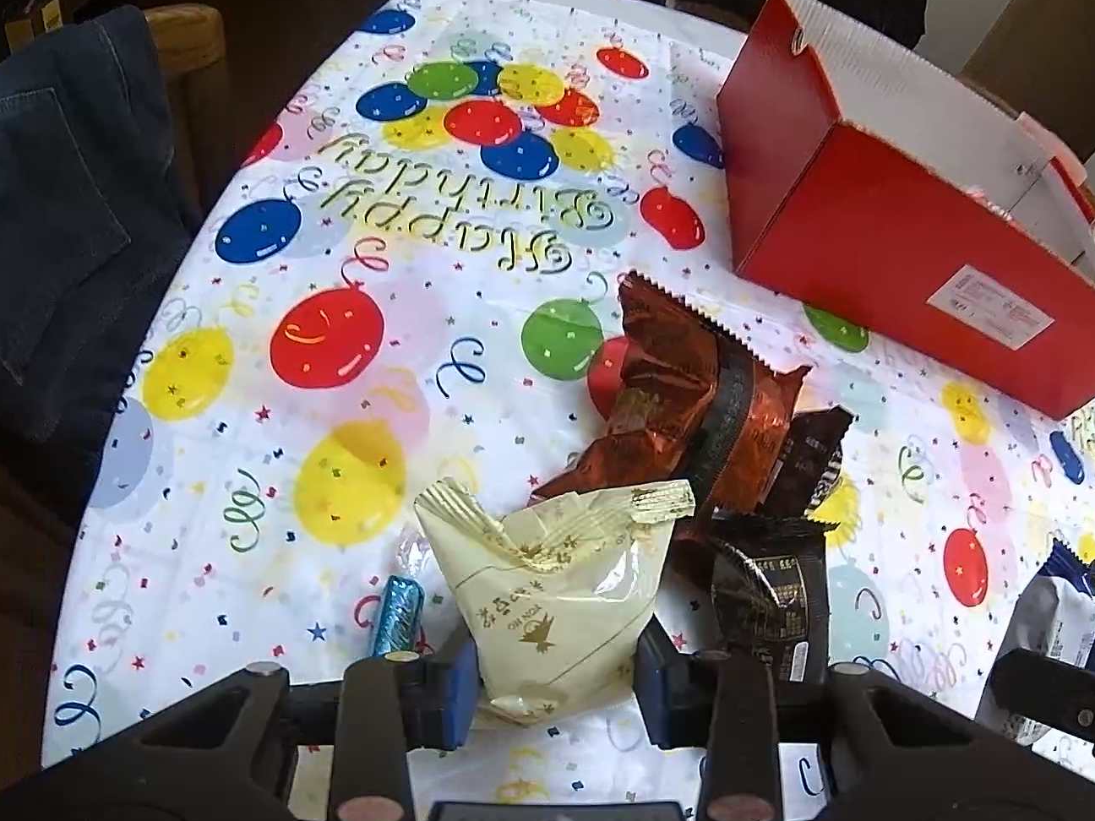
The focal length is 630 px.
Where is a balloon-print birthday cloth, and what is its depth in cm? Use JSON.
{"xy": [392, 307], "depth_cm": 24.7}
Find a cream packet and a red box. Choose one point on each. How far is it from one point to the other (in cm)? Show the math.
Cream packet: pixel (556, 582), depth ≈ 13.7 cm
Red box: pixel (875, 182), depth ≈ 23.2 cm
Difference in the image plane ≈ 20.8 cm
Depth difference = 23.2 − 13.7 = 9.5 cm
Distance = √(difference in the image plane² + depth difference²) = √(20.8² + 9.5²) = 22.9 cm
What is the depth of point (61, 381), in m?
0.317
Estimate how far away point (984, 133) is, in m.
0.357
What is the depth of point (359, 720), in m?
0.080
